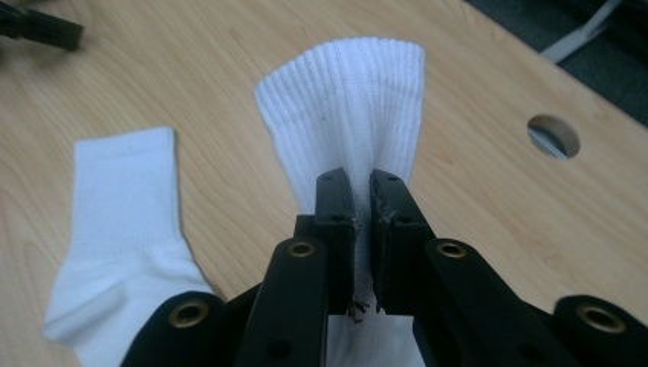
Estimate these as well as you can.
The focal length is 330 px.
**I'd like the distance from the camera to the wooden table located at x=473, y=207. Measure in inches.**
10.4

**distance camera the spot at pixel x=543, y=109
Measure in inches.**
12.6

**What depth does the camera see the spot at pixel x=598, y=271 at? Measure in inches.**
9.9

